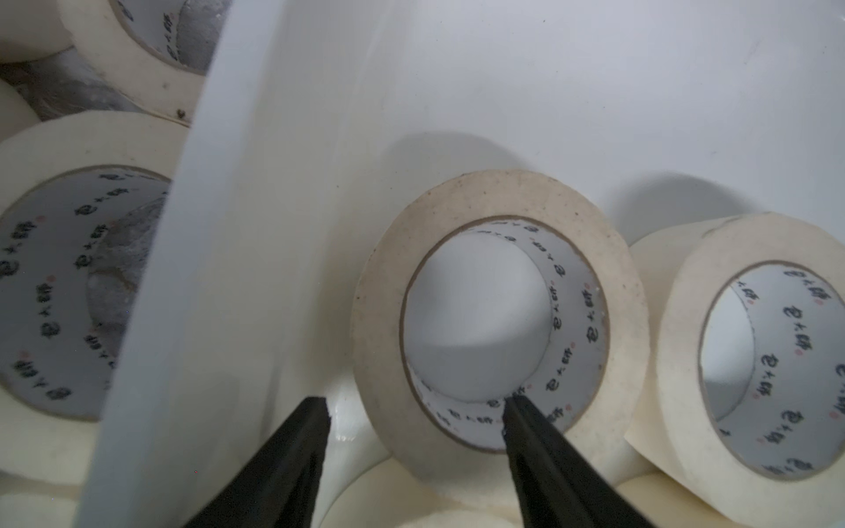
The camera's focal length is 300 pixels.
Lateral offset direction of the shallow off-white plastic storage box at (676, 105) relative to the TCP: left or right?
right
Lateral offset direction of the tape roll at (708, 426) relative to the TCP: left or right?
right
Based on the wrist camera, what up or down move of the end effector aligns it with the shallow off-white plastic storage box?
up 0.080 m
What forward advance puts the fingertips level with the tape roll at (708, 426)?
about 0.012 m
0.2 m forward along the gripper axis — would that still leave it short of the shallow off-white plastic storage box? Reply YES or NO.
NO
